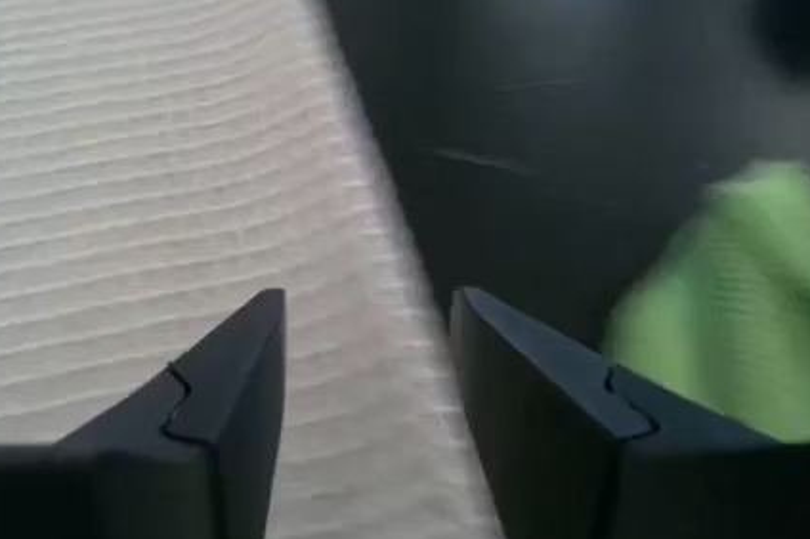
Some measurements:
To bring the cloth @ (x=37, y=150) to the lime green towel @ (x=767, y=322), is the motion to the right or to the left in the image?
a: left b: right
b

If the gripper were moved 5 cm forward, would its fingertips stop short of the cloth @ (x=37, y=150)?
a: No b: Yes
b

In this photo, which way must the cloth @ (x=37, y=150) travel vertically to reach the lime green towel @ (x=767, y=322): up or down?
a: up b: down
b

